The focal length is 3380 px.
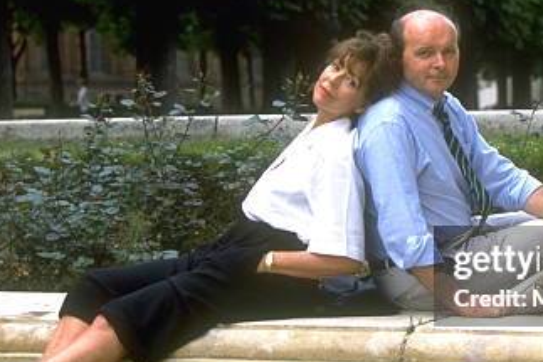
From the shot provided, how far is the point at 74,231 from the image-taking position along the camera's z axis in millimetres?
14009

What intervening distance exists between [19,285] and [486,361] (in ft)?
17.3

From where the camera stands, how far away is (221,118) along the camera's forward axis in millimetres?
17533

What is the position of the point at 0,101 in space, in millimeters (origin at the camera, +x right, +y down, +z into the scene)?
(-3244, -947, 40596)

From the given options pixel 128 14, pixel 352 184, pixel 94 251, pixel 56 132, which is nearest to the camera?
pixel 352 184

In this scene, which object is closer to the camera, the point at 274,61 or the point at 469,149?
the point at 469,149

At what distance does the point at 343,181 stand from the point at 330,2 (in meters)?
34.8

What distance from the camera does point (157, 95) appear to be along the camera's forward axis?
1547 cm

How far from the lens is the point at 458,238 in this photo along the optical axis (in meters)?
10.3

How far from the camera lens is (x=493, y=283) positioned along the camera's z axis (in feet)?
32.8

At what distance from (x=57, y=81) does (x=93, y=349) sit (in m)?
56.7

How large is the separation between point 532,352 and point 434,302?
3.47ft

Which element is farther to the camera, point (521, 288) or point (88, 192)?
point (88, 192)

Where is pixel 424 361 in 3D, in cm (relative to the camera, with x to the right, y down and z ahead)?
(41, 49, 912)

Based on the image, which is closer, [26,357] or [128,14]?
[26,357]

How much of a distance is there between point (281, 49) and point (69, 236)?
3477 centimetres

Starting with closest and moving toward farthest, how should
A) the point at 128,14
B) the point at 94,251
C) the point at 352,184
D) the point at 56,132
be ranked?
the point at 352,184 < the point at 94,251 < the point at 56,132 < the point at 128,14

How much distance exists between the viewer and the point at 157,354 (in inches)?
376

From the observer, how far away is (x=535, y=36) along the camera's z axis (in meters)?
57.4

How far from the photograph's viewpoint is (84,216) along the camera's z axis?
14.0 metres

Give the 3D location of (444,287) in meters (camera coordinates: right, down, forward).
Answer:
(0.51, 0.31, 9.93)

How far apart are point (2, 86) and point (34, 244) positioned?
88.5 ft

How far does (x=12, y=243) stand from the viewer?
14.2 m
